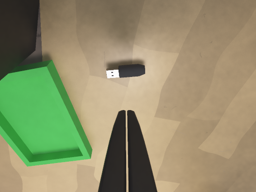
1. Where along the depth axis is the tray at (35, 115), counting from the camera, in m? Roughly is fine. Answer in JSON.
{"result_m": 0.20}
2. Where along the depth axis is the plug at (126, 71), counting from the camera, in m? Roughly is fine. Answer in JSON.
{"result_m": 0.17}
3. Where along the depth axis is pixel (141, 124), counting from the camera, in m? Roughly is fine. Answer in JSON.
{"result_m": 0.22}
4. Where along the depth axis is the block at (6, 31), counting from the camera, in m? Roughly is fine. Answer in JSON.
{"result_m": 0.11}
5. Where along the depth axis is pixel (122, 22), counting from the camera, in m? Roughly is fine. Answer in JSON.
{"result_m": 0.15}
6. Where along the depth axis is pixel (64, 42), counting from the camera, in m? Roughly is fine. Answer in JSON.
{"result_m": 0.16}
